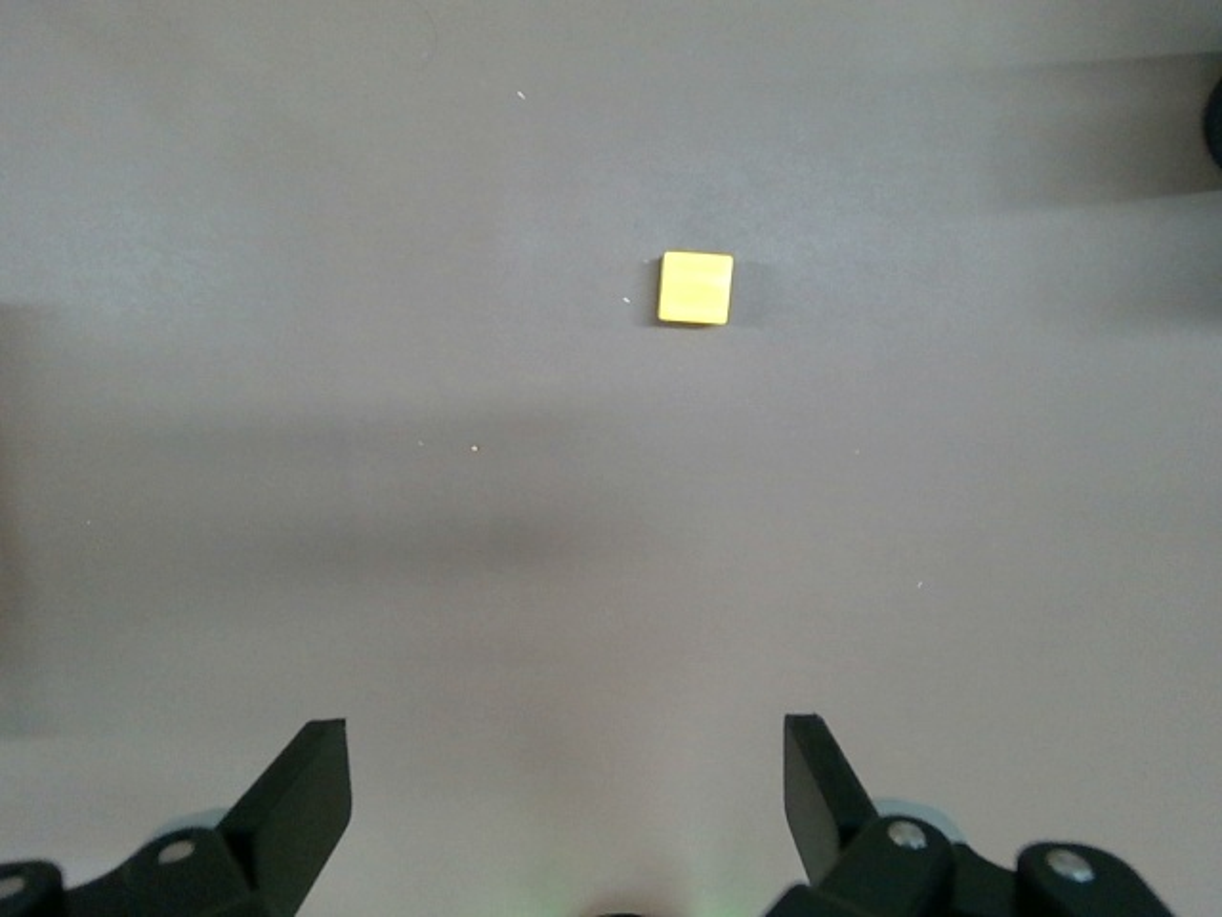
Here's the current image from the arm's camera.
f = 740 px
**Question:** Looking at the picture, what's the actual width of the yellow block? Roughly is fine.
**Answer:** 5 cm.

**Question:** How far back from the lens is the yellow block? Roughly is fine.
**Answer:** 54 cm.

